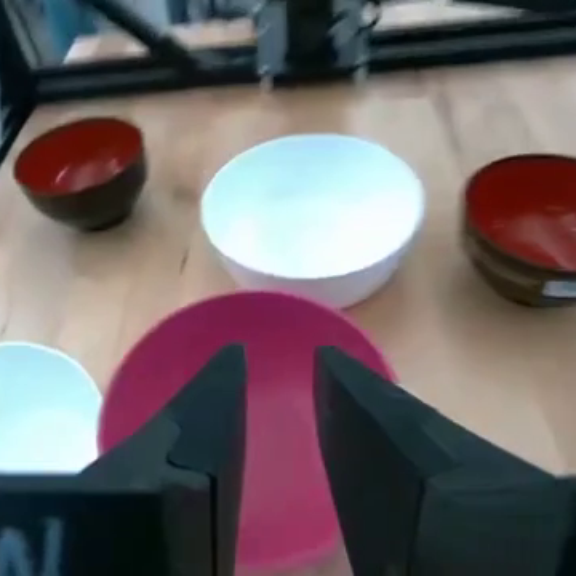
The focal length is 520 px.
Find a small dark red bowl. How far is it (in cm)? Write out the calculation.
Position in the image: (80, 167)
Opposite edges: (15, 173), (146, 173)
Apparent span = 146 - 15 = 131 px
Actual span ≈ 11.2 cm
Depth = focal length × actual span / apparent span = 520 × 11.2 / 131 = 44.5 cm
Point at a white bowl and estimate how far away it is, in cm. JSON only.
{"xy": [311, 208], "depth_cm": 45.0}
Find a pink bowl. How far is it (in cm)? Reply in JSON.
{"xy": [279, 325], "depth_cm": 31.0}
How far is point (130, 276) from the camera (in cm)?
42.9
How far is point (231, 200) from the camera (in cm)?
42.1
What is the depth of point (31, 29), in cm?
65.9
